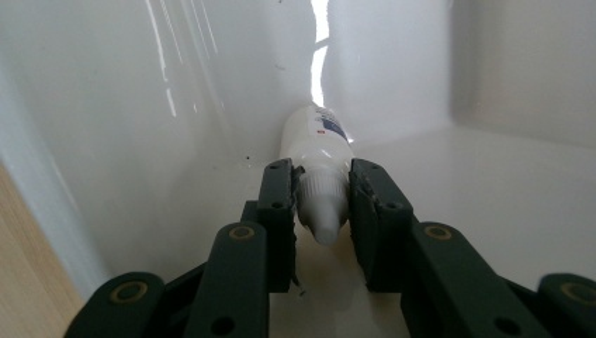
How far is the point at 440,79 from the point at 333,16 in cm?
7.2

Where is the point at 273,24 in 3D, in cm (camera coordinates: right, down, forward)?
(-1.2, -7.4, 15.8)

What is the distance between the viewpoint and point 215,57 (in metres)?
0.159

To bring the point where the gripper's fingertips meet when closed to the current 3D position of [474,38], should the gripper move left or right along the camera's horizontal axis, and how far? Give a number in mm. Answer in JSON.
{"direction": "right", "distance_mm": 90}

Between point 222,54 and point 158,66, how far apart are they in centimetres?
3.4

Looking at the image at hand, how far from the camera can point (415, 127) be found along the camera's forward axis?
18.4 centimetres

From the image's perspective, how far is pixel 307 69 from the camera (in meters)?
0.167

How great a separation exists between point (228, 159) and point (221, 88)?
4.1 centimetres

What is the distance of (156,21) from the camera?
0.496ft

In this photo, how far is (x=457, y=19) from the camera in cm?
16.6

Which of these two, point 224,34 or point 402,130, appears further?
point 402,130

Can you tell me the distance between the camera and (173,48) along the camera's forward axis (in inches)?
6.13

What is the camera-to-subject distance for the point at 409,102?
0.178m

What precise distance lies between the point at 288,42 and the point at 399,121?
0.079 metres

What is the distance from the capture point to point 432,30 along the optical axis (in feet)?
0.545

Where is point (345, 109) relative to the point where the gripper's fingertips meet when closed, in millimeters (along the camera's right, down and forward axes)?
(19, -41, 64)

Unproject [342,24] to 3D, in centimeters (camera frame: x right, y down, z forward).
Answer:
(2.4, -7.6, 16.1)

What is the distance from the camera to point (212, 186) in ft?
0.589

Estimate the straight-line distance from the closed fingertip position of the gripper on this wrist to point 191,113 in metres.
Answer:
0.094

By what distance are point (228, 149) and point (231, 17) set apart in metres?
0.070

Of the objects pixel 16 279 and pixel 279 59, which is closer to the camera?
pixel 279 59

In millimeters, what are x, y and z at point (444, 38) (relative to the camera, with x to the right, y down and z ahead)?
(82, -72, 168)

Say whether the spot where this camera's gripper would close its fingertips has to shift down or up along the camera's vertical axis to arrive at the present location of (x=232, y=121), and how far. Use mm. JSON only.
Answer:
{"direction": "up", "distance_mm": 33}

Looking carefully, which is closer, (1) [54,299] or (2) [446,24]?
(2) [446,24]

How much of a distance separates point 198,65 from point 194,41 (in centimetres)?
1.2
